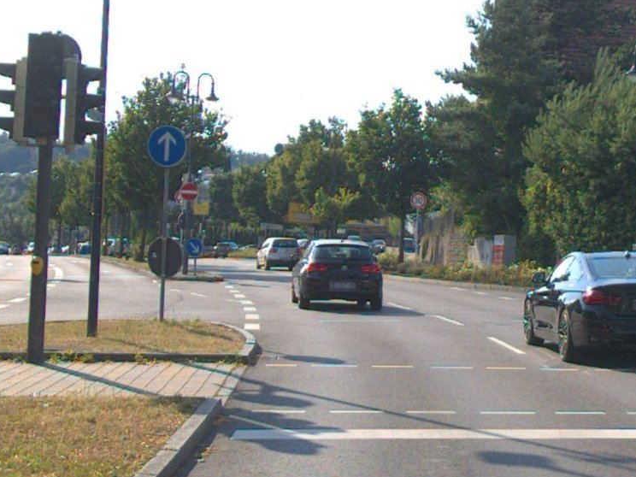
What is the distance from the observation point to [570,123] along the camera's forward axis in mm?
46222

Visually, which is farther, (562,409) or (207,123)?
(207,123)

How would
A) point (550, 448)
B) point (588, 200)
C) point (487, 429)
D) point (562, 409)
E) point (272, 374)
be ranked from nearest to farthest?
point (550, 448) → point (487, 429) → point (562, 409) → point (272, 374) → point (588, 200)

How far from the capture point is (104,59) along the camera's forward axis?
18.8 m

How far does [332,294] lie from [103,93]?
10.6 m

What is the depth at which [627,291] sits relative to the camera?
1624 cm

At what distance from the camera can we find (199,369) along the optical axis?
608 inches

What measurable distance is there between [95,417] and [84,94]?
20.2 ft

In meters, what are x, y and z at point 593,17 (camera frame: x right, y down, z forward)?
(12.49, -9.55, 61.65)

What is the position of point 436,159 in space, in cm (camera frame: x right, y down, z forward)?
(478, -303, 5554)

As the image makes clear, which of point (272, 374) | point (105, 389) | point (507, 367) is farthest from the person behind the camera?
point (507, 367)

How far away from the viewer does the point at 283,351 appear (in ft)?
59.6

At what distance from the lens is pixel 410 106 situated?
55481 millimetres

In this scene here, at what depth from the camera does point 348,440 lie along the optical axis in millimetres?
10401

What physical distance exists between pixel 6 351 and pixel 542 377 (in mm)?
6260

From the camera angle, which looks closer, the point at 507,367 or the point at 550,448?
the point at 550,448

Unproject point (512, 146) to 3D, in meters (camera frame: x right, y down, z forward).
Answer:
(7.86, -3.54, 55.32)

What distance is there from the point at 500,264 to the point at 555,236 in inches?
108

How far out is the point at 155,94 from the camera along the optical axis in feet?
192

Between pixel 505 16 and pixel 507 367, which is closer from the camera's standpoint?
pixel 507 367

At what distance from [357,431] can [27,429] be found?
2510 millimetres

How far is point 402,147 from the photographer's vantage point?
54.6 m

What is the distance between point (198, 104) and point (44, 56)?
141ft
